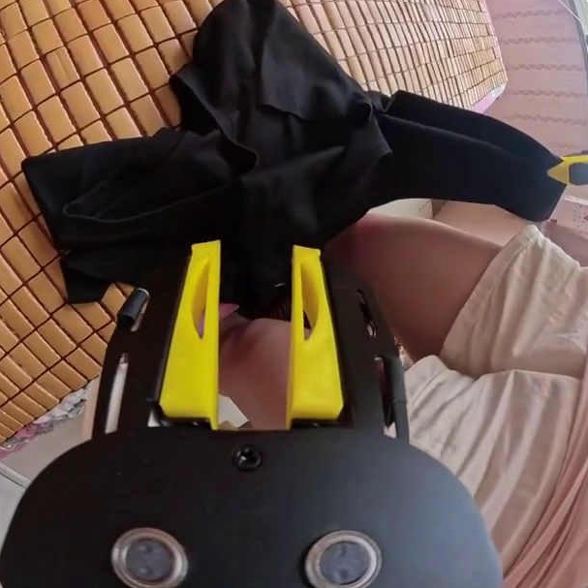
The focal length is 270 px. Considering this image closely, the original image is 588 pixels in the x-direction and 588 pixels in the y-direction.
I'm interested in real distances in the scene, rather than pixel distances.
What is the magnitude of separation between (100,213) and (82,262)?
4.3 centimetres

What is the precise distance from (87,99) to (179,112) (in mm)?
80

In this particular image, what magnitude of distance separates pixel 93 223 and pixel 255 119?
0.540ft

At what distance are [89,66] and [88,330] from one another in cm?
23.2

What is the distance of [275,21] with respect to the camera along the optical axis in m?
0.172

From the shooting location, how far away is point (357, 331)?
3.40 inches

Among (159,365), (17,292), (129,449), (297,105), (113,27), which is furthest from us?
(297,105)

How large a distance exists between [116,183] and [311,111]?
0.196 m

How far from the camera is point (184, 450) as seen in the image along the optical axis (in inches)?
1.99

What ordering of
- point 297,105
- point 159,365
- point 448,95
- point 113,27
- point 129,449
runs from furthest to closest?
point 448,95
point 297,105
point 113,27
point 159,365
point 129,449

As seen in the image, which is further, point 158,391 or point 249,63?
point 249,63

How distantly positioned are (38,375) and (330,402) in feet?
0.938

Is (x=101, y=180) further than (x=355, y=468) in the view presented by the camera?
Yes

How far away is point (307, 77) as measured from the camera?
21.7 cm

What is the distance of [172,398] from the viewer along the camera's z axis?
6.4cm

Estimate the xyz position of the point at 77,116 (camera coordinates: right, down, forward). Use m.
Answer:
(-0.165, -0.131, 0.134)

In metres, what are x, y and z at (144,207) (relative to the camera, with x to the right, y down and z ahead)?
(-0.119, -0.066, 0.188)

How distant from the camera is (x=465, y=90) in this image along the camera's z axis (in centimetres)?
42.1

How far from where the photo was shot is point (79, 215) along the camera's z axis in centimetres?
15.5

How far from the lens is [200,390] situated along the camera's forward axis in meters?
0.067

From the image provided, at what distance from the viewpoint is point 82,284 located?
184mm

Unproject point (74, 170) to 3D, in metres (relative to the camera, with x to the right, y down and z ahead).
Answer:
(-0.161, -0.086, 0.143)
